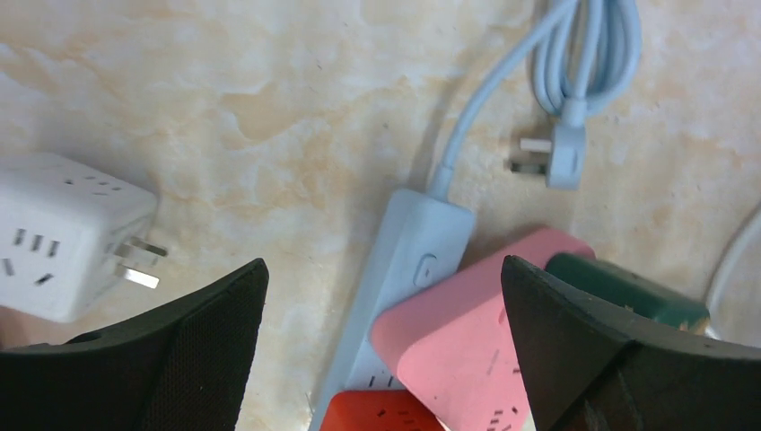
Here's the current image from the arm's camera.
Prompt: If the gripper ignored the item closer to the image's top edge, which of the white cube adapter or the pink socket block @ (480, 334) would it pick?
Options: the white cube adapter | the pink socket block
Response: the pink socket block

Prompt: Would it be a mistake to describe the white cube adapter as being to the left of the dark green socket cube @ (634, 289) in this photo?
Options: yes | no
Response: no

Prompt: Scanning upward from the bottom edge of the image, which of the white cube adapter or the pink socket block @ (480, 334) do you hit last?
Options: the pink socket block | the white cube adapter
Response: the white cube adapter

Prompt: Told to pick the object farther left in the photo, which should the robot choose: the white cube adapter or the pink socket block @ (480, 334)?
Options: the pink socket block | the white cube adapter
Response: the white cube adapter

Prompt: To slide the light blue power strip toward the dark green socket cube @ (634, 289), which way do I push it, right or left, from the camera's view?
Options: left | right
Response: right

